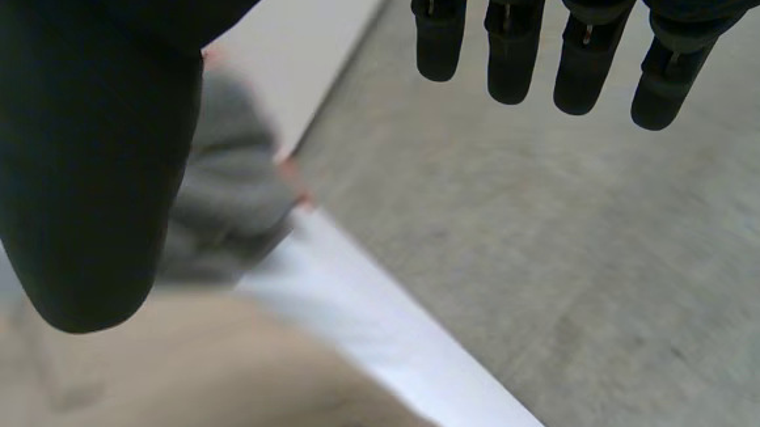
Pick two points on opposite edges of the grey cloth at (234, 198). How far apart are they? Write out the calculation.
Actual size ≈ 15.2 cm
Edges: (215, 280), (257, 109)
Size in pixels = √((257 - 215)² + (280 - 109)²) = 176 px
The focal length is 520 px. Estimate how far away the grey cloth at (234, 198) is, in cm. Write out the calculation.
Depth = focal length · actual size / size in pixels = 520 · 15.2 / 176 = 44.9 cm
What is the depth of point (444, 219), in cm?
76.3
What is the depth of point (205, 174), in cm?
41.1
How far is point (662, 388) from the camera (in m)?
0.57
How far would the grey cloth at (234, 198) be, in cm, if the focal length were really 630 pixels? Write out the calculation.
Depth = focal length · actual size / size in pixels = 630 · 15.2 / 176 = 54.4 cm
